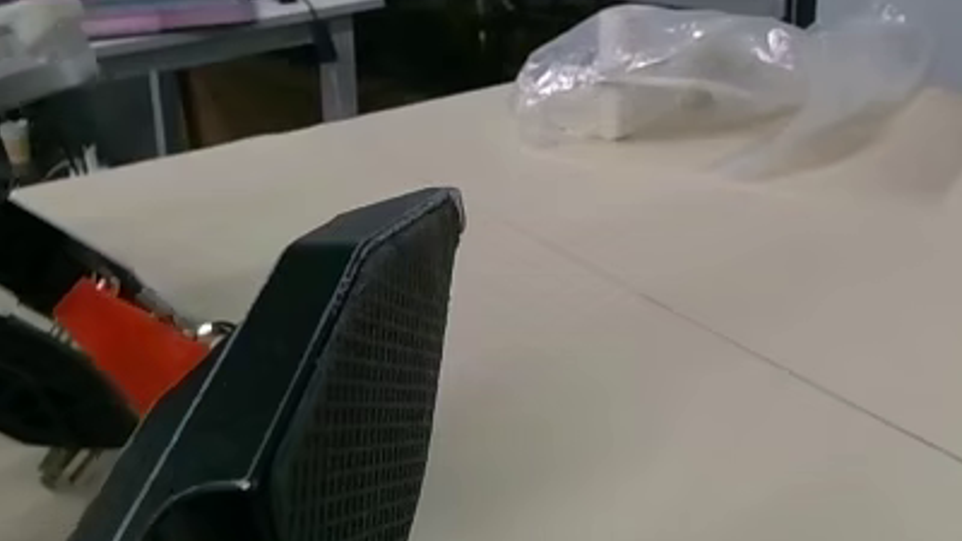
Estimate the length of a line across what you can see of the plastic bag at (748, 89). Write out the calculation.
Actual span ~ 27.6 cm
Edges: (515, 94), (914, 87)
Apparent span = sqrt((914 - 515)**2 + (94 - 87)**2) = 399 px
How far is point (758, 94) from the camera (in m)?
0.557
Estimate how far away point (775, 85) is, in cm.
57.2
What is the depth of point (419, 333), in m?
0.086
